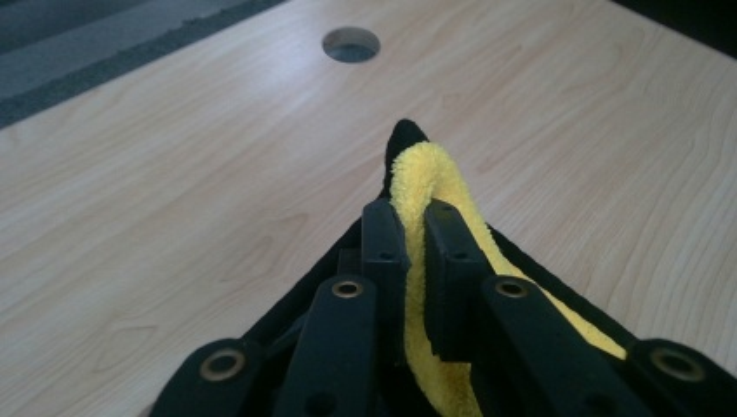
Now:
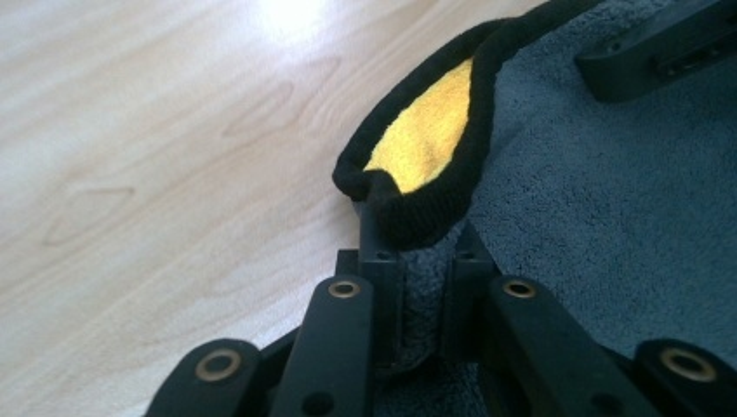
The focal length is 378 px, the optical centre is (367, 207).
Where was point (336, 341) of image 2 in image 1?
on the gripper
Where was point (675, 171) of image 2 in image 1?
hidden
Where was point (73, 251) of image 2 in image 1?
[113, 376]
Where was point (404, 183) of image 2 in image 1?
hidden
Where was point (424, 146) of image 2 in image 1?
hidden
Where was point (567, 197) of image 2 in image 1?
hidden
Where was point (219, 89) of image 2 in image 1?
[218, 243]
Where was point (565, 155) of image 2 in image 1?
hidden
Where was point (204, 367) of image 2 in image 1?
on the gripper
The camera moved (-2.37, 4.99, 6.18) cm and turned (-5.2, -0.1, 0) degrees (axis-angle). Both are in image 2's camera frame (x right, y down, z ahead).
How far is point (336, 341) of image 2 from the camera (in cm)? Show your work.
In image 1: it moves with the camera, so can't triangulate
Depth ≈ 5.8 cm
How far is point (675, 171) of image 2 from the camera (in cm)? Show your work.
In image 1: hidden, so can't triangulate
Depth ≈ 12.8 cm
